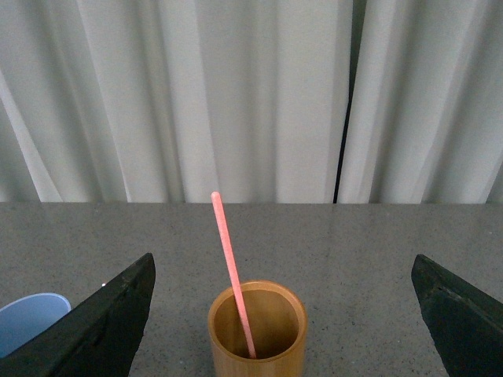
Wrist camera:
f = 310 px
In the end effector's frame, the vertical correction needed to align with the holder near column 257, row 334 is 20.8 cm down.
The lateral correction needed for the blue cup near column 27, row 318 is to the left.
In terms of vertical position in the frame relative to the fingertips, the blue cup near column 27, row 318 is further down.
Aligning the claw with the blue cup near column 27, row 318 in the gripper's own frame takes 22.7 cm to the left and 18.8 cm down.
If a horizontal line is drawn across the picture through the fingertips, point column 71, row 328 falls below it.
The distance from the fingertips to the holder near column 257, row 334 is 24.1 cm.
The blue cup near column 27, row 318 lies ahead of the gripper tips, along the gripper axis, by 12.3 cm.
